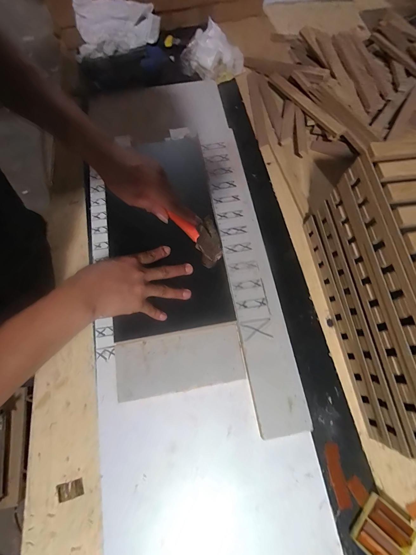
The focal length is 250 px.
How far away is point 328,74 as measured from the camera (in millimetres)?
531

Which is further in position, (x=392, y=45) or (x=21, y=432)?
(x=21, y=432)

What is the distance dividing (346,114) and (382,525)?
680 mm

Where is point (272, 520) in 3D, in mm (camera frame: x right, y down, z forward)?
(84, 315, 324)

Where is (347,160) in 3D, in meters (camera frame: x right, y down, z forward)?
(0.297, -0.248, 0.531)

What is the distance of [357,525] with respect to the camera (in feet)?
1.085

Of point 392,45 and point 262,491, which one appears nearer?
point 262,491

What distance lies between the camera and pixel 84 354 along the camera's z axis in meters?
0.410

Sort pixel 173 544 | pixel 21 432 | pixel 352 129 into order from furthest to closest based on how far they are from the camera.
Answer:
pixel 21 432 → pixel 352 129 → pixel 173 544

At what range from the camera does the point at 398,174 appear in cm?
29.8

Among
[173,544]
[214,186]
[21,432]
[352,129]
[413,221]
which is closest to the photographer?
[413,221]

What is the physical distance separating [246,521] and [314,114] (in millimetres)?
708

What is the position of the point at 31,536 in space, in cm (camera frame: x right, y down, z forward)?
(-23.9, 35.0, 33.7)

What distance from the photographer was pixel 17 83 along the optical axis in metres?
0.283

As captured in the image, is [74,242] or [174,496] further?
[74,242]

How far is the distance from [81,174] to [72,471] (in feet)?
1.704

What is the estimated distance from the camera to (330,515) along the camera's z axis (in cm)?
32.8

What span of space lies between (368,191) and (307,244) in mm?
163

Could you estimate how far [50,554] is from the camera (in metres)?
0.331

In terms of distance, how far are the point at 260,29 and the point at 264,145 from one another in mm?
393

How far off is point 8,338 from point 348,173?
17.76 inches

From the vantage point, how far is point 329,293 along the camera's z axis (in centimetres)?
42.8

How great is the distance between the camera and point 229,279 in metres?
0.396
